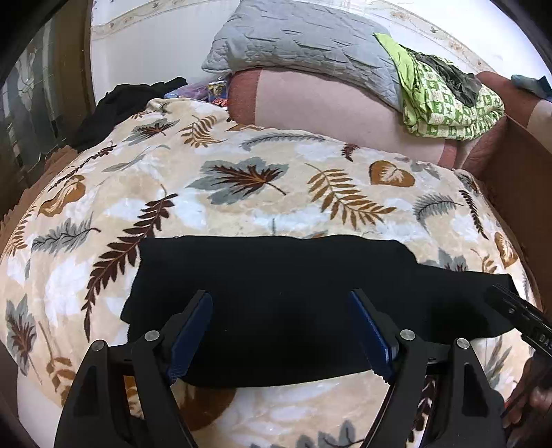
In this picture, how far from the camera is the point at (x=128, y=271) in metres? Tell me briefly.
=> 0.195 m.
Estimate the distance that separates the point at (x=324, y=110) and the point at (x=174, y=110). In metres, please. Tell me briefly.
=> Looks like 0.431 m.
Camera distance of the point at (x=355, y=364) in metres? Tell me briefly.
=> That's 0.159 m.
the depth at the point at (x=214, y=182) in metres? Tell me briefly.
=> Depth: 0.305 m.
From the camera, how far is the point at (x=174, y=110) in metres? Tell me briefly.
=> Depth: 0.485 m.
From the camera's point of view, is the point at (x=221, y=329) more than 0.29 m away?
=> Nope.
